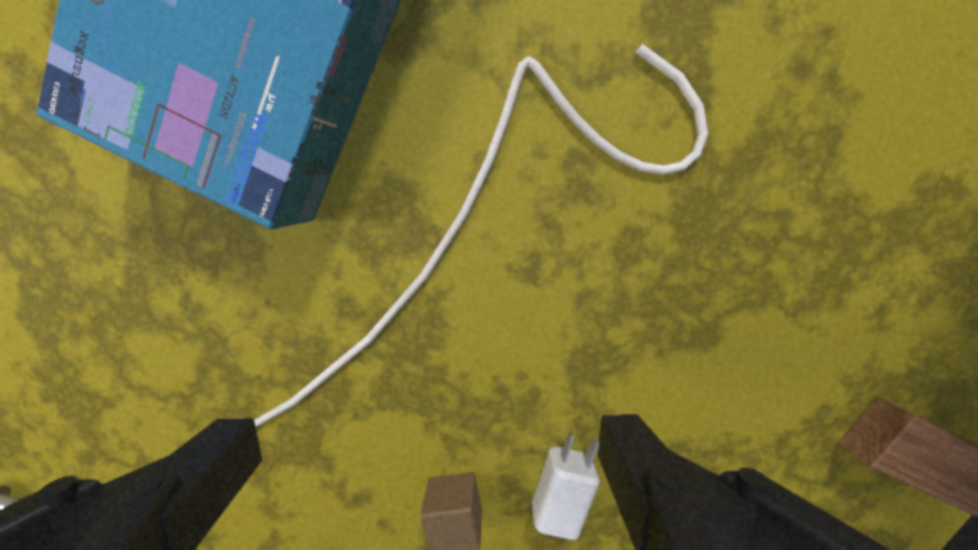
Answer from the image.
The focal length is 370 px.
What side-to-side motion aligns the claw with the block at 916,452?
right by 21.6 cm
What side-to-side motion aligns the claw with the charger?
right by 5.3 cm
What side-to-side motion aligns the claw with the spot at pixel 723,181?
right by 12.0 cm
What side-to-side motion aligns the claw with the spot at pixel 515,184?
right by 2.8 cm
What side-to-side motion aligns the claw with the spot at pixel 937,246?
right by 22.1 cm
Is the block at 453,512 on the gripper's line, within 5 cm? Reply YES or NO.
NO
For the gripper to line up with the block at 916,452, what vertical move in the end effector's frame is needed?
down by 6.7 cm
